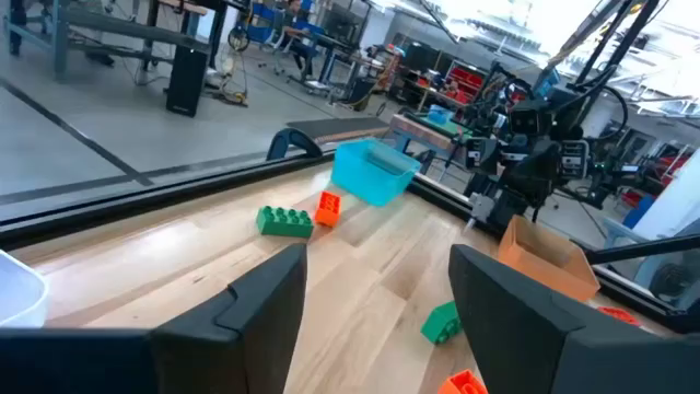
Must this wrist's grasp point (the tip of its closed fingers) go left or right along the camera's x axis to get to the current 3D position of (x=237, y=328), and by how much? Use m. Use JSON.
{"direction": "left", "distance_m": 0.029}

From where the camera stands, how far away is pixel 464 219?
2.464 ft

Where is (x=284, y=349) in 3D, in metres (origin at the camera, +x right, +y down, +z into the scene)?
(-0.016, 0.035, 0.082)

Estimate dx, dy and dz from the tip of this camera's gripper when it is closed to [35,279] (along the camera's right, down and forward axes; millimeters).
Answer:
(-174, 22, 72)

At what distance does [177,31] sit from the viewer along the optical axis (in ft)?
11.39

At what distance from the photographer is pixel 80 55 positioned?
360.1 cm

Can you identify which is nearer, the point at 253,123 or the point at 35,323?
the point at 35,323

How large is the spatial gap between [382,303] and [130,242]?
0.26 meters

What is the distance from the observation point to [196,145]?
9.307 feet

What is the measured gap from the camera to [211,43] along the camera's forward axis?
11.443 ft

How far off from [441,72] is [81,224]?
451.1 centimetres

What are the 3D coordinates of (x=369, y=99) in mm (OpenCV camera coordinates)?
(221, -1328, 4642)

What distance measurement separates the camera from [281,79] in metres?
5.09

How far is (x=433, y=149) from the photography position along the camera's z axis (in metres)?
1.92

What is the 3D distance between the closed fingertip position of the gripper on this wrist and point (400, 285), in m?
0.35

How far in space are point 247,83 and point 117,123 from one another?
2.35m

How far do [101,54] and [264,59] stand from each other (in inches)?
77.79

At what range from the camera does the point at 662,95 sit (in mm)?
3625

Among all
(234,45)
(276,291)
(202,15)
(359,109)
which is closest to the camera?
(276,291)

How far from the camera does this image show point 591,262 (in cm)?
67.7

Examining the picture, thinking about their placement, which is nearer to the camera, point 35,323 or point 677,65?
point 35,323

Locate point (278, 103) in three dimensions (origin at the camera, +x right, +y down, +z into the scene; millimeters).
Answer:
(-962, -1264, 4610)

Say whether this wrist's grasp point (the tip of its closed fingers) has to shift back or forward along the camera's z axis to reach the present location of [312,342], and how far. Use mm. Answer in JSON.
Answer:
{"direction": "forward", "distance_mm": 200}

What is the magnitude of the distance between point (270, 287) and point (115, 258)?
299 millimetres

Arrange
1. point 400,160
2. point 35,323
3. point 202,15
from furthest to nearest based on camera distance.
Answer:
point 202,15 > point 400,160 > point 35,323

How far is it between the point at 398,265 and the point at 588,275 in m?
0.30

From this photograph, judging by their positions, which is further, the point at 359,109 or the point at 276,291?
the point at 359,109
